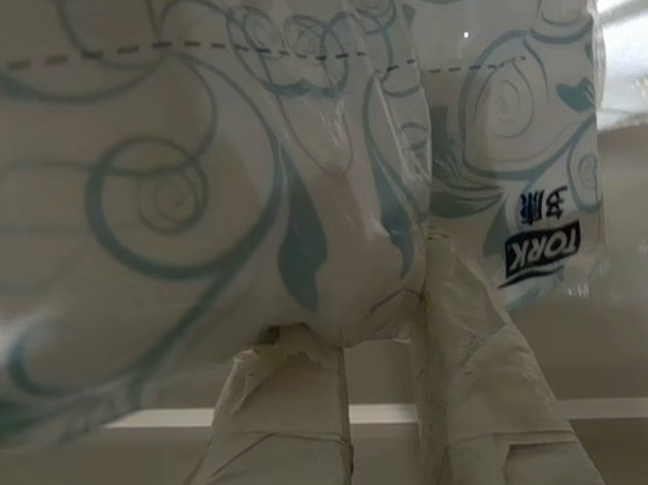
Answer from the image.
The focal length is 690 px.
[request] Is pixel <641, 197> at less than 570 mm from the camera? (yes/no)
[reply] Yes
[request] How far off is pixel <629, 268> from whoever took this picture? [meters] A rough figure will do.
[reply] 0.28 m
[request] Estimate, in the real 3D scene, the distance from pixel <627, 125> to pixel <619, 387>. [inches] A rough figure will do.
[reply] 5 in
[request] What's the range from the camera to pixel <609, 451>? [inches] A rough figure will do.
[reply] 9 in
